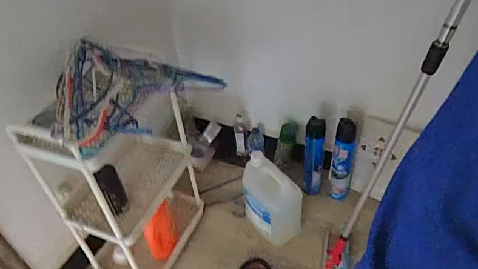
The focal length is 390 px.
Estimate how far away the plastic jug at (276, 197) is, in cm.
123.6
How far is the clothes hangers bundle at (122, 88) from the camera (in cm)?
95.2
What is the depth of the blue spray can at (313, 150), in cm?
133.1
